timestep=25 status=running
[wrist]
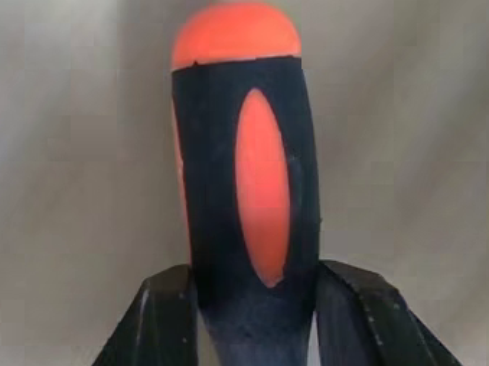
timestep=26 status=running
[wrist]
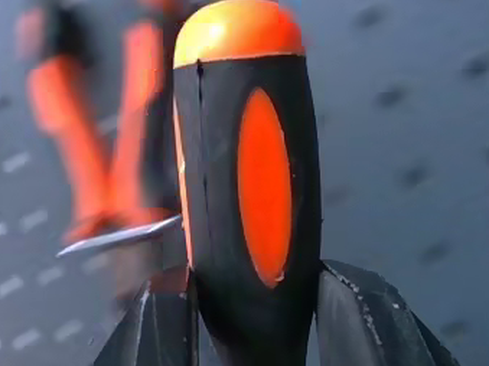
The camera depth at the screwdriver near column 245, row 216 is 92 millimetres.
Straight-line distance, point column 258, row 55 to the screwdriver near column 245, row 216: 25 millimetres.
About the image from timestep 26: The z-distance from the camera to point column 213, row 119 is 91 millimetres.
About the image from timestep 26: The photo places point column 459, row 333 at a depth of 185 millimetres.
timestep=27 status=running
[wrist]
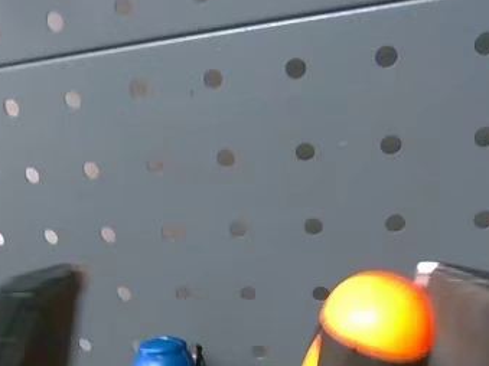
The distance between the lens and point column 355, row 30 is 186 millimetres.
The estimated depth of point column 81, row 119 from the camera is 219 millimetres.
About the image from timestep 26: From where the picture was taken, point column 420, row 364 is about 71 millimetres away.
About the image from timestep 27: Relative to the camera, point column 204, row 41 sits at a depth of 199 millimetres.
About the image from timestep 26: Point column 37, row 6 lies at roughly 208 millimetres from the camera.
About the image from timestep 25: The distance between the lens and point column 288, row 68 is 91 millimetres.
